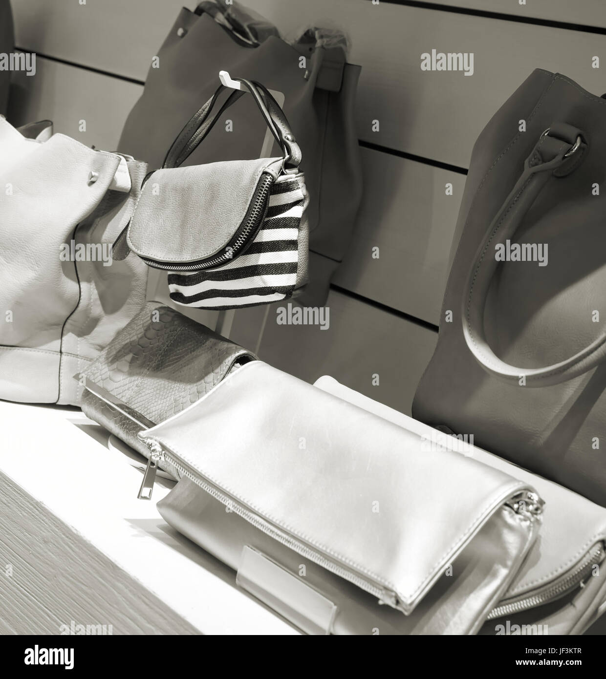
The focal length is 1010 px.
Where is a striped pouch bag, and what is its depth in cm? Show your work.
Position in the image: (226, 219)
Edges: (195, 305), (268, 93)
Span in pixels = √((268 - 195)² + (305 - 93)²) = 224 px
Physical span ≈ 22.0 cm
Distance = focal length · physical span / span in pixels = 1010 · 22.0 / 224 = 99.2 cm
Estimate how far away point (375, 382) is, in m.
1.199
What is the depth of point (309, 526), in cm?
78.1
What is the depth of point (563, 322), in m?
0.874
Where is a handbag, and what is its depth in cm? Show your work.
Position in the image: (340, 510)
Edges: (142, 431), (511, 578)
Span in pixels = √((511 - 142)² + (578 - 431)²) = 397 px
Physical span ≈ 31.1 cm
Distance = focal length · physical span / span in pixels = 1010 · 31.1 / 397 = 79.1 cm
